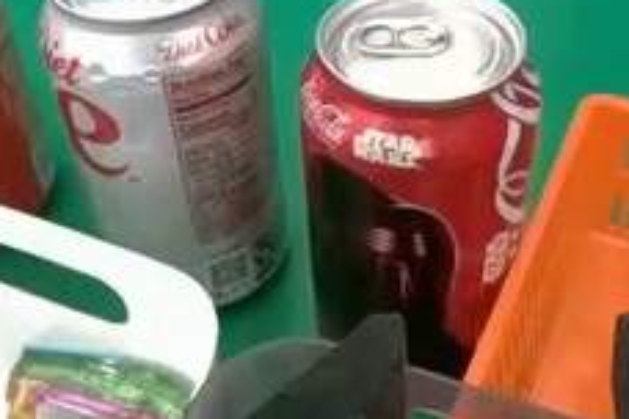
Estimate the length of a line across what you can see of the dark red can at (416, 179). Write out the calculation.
Actual span ≈ 6.0 cm
Endpoints: (307, 179), (531, 179)
Span in the image = 531 - 307 = 224 px
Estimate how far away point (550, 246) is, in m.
0.289
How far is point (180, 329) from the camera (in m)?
0.235
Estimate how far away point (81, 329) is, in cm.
25.8
